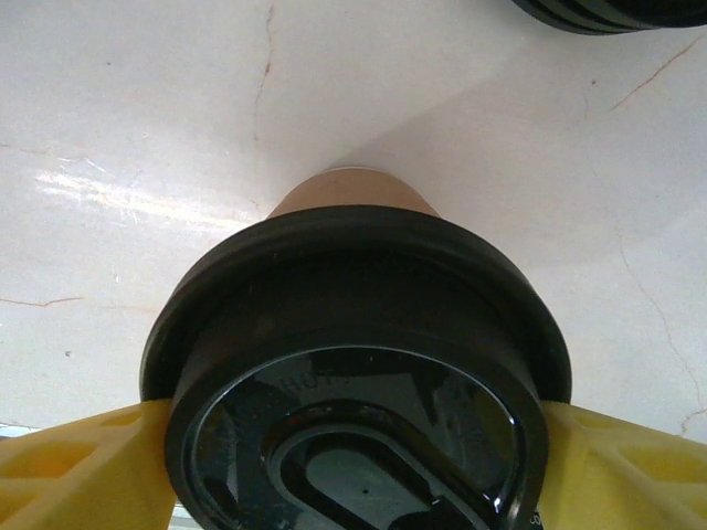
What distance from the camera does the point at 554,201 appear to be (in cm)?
16.8

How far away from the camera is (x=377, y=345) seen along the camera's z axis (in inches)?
2.65

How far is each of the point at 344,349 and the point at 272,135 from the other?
0.341 feet

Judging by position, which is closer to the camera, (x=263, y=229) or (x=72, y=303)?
(x=263, y=229)

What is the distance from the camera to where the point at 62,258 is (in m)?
0.171

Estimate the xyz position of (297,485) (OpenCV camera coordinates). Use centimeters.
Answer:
(-1.0, 4.1, 8.1)

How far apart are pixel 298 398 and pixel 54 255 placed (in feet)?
0.482

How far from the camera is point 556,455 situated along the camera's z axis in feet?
0.258

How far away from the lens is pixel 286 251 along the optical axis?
7.6 centimetres

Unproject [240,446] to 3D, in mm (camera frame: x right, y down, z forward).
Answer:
(-20, 33, 79)

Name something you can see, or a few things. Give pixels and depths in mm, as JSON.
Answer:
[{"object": "takeout coffee", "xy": [354, 387], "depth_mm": 74}]

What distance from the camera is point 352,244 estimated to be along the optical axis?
0.076 metres

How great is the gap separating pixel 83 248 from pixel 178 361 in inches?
4.36

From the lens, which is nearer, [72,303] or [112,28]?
[112,28]

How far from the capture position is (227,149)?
6.05 inches

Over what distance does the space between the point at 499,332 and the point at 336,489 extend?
0.138 feet

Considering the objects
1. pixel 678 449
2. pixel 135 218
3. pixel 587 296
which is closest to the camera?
pixel 678 449

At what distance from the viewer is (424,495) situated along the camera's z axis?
0.266ft
